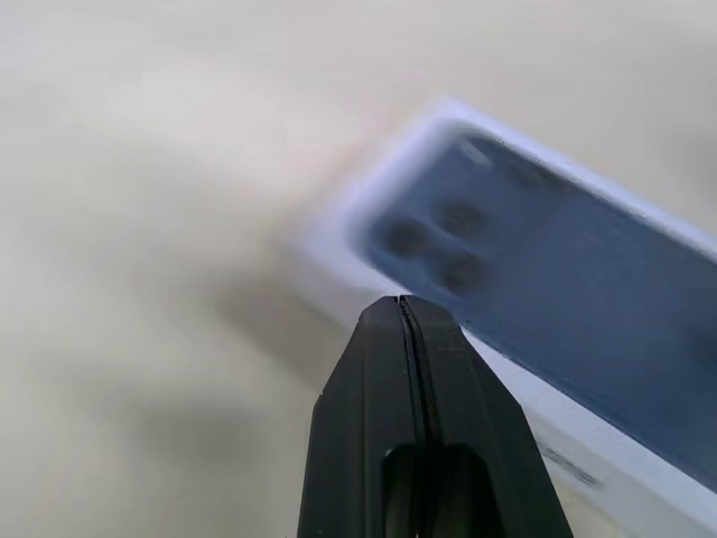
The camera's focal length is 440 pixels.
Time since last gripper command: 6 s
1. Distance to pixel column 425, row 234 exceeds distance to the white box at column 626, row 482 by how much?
Pixel column 425, row 234 is farther by 30 mm.
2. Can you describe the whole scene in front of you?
My closed black gripper fingers point up from the bottom of the view. Beyond them, a white box with a picture of a dark blue phone on its top lies on a pale, plain surface. The box is blurry and runs out of view on the right.
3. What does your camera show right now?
It shows my dark gripper in front of a blurry white box printed with the back of a phone, on a light-coloured surface.
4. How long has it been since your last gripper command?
6 seconds
